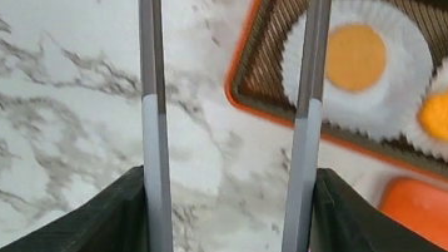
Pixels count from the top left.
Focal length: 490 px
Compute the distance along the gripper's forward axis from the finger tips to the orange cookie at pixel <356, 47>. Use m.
approximately 0.157 meters
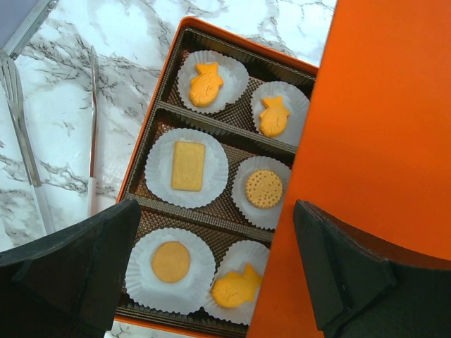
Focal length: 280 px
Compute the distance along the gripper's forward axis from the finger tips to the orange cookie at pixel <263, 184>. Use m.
approximately 0.125 meters
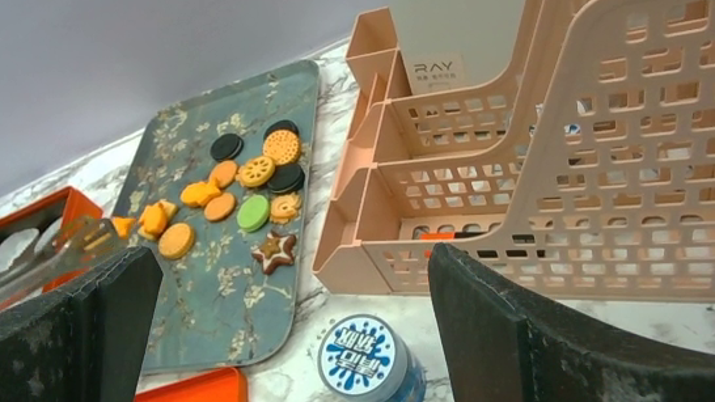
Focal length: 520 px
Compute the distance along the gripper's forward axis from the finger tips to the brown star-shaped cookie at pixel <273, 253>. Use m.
approximately 0.219 meters
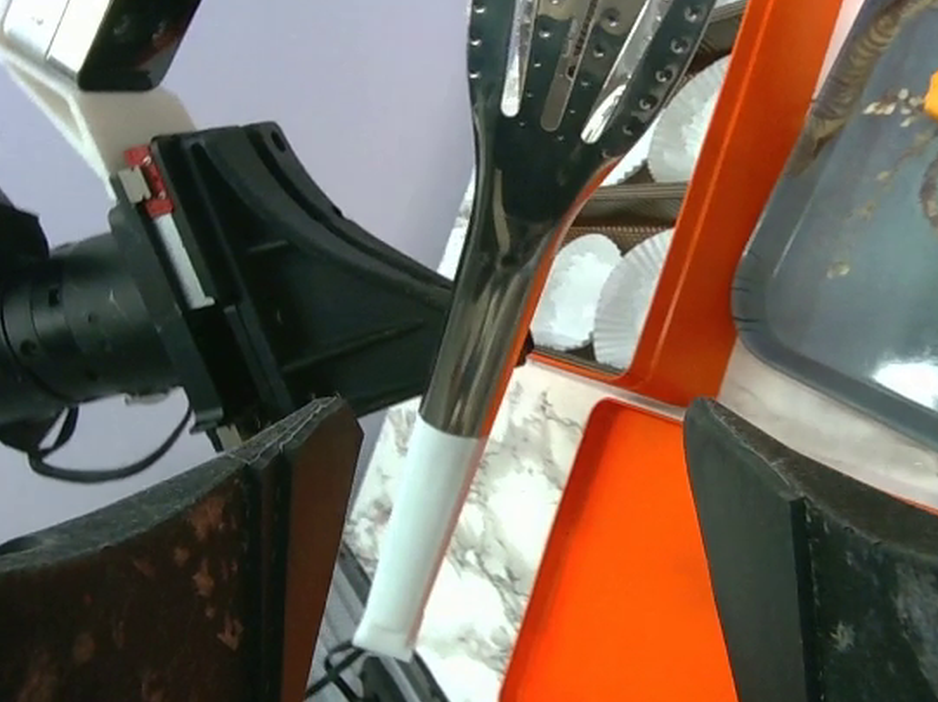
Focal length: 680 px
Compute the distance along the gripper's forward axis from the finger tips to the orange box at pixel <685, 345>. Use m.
approximately 0.128 meters
